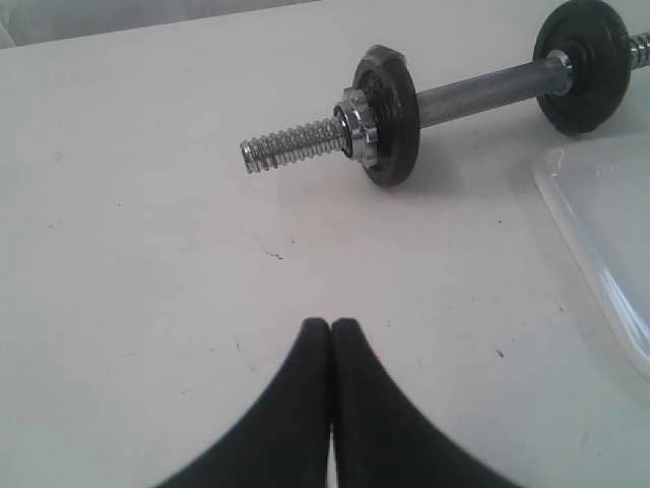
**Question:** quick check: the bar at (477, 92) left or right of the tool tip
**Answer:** Right, I think.

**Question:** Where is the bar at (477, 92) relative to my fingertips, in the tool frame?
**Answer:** Using the gripper's own axes, the move from the fingertips to the bar at (477, 92) is 10.5 cm to the right, 3.4 cm up and 25.7 cm forward.

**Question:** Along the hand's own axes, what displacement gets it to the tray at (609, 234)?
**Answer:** It's 17.1 cm to the right, 4.2 cm down and 18.1 cm forward in the gripper's frame.

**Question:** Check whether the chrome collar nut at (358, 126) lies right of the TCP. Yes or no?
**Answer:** Yes

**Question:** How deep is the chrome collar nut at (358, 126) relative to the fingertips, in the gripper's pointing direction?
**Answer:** I'd say 22.6 cm.

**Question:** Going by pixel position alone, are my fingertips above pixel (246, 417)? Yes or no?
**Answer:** Yes.

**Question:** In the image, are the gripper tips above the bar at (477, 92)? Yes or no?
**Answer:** No.

